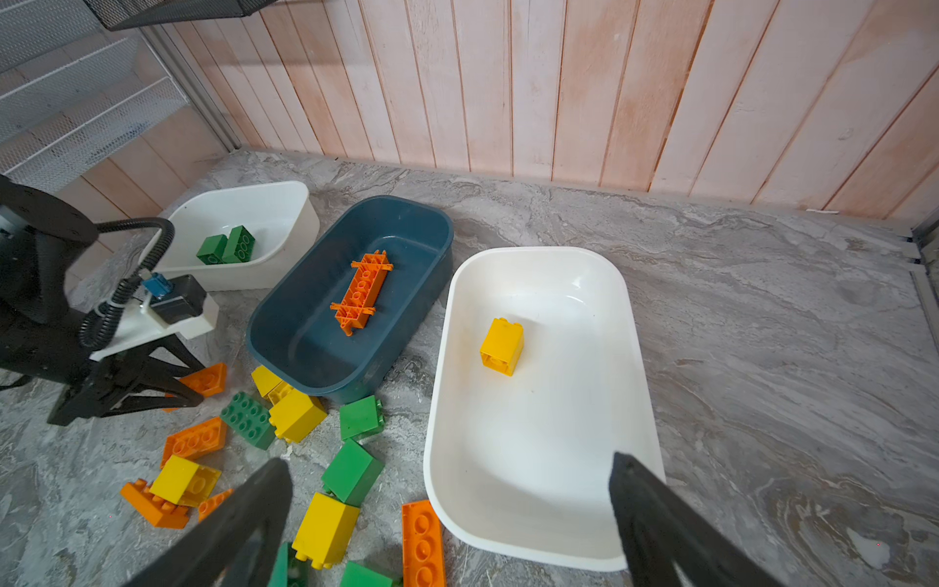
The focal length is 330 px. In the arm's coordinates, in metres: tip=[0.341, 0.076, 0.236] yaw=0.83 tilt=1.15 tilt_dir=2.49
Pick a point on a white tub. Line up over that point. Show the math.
White tub: pixel (526, 435)
Where the gripper would land: (491, 528)
Offset right in the image ≈ 0.034 m
Offset up in the image ≈ 0.069 m
Image right, in the arm's axes = (cos(yaw), sin(yaw)) = (cos(0.83), sin(0.83)) = (0.675, 0.738)
Image up, in the arm's axes = (-sin(yaw), cos(yaw)) = (-0.738, 0.675)
Move = offset right × image right + offset up × image up = 0.034 × (0.675, 0.738) + 0.069 × (-0.738, 0.675) = (-0.028, 0.072) m
Goal = tip + move = (0.341, 0.076) + (-0.028, 0.072) = (0.313, 0.148) m
Distance to move = √((-0.028)² + 0.072²) = 0.077 m
Lined up to begin with (within 0.02 m)? 0.077 ≥ 0.02, so no
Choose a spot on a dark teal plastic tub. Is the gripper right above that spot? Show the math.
Dark teal plastic tub: pixel (334, 365)
Where the gripper would land: (491, 528)
Offset right in the image ≈ -0.173 m
Offset up in the image ≈ 0.155 m
Image right, in the arm's axes = (cos(yaw), sin(yaw)) = (cos(0.83), sin(0.83)) = (0.675, 0.738)
Image up, in the arm's axes = (-sin(yaw), cos(yaw)) = (-0.738, 0.675)
Move = offset right × image right + offset up × image up = -0.173 × (0.675, 0.738) + 0.155 × (-0.738, 0.675) = (-0.231, -0.023) m
Goal = tip + move = (0.341, 0.076) + (-0.231, -0.023) = (0.110, 0.053) m
Distance to move = √((-0.231)² + (-0.023)²) = 0.232 m
Lined up (within 0.02 m)? 0.232 ≥ 0.02, so no
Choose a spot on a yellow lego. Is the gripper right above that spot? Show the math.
Yellow lego: pixel (327, 527)
Where the gripper would land: (491, 528)
Offset right in the image ≈ -0.134 m
Offset up in the image ≈ 0.005 m
Image right, in the arm's axes = (cos(yaw), sin(yaw)) = (cos(0.83), sin(0.83)) = (0.675, 0.738)
Image up, in the arm's axes = (-sin(yaw), cos(yaw)) = (-0.738, 0.675)
Move = offset right × image right + offset up × image up = -0.134 × (0.675, 0.738) + 0.005 × (-0.738, 0.675) = (-0.094, -0.096) m
Goal = tip + move = (0.341, 0.076) + (-0.094, -0.096) = (0.247, -0.020) m
Distance to move = √((-0.094)² + (-0.096)²) = 0.134 m
Lined up (within 0.02 m)? 0.134 ≥ 0.02, so no
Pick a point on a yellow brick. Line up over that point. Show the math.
Yellow brick: pixel (184, 484)
Where the gripper would land: (491, 528)
Offset right in the image ≈ -0.288 m
Offset up in the image ≈ 0.040 m
Image right, in the arm's axes = (cos(yaw), sin(yaw)) = (cos(0.83), sin(0.83)) = (0.675, 0.738)
Image up, in the arm's axes = (-sin(yaw), cos(yaw)) = (-0.738, 0.675)
Move = offset right × image right + offset up × image up = -0.288 × (0.675, 0.738) + 0.040 × (-0.738, 0.675) = (-0.224, -0.186) m
Goal = tip + move = (0.341, 0.076) + (-0.224, -0.186) = (0.117, -0.110) m
Distance to move = √((-0.224)² + (-0.186)²) = 0.291 m
Lined up to begin with (within 0.02 m)? 0.291 ≥ 0.02, so no
